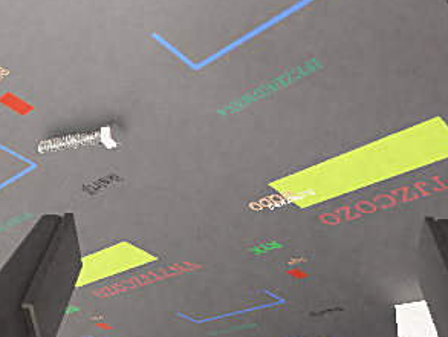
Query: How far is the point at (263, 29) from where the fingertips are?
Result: Around 78 millimeters
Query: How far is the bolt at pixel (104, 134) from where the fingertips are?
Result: Around 110 millimeters
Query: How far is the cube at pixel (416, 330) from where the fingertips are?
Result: Around 255 millimeters
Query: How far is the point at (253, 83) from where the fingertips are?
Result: Around 82 millimeters
